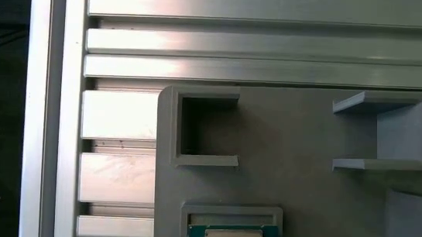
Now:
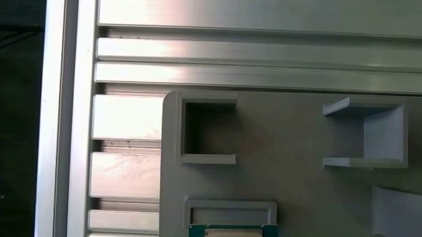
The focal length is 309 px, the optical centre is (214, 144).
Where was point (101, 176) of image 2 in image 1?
[91, 179]
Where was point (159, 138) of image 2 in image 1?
[153, 137]
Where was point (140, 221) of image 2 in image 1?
[133, 227]
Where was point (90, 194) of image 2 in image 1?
[80, 199]
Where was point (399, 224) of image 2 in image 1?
[418, 233]
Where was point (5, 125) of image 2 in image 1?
[1, 125]
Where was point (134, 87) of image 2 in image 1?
[127, 83]
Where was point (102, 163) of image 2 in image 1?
[93, 165]
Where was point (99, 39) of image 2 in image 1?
[89, 31]
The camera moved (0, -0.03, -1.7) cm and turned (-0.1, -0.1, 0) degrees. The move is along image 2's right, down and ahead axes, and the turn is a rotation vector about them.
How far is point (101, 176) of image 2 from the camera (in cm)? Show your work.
Same point in image 1: (91, 179)
Lens distortion: small
Corrected for the turn = (91, 179) rotated by (0.1, 0.1, 0) degrees = (92, 178)
Disparity in x = 92 − 101 = -9 px, too small to triangulate
Depth ≈ 21.2 cm
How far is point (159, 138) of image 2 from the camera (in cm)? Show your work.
Same point in image 1: (153, 137)
Lens distortion: small
Corrected for the turn = (153, 137) rotated by (0.1, 0.1, 0) degrees = (154, 136)
Disparity in x = 154 − 159 = -5 px, too small to triangulate
Depth ≈ 21.2 cm
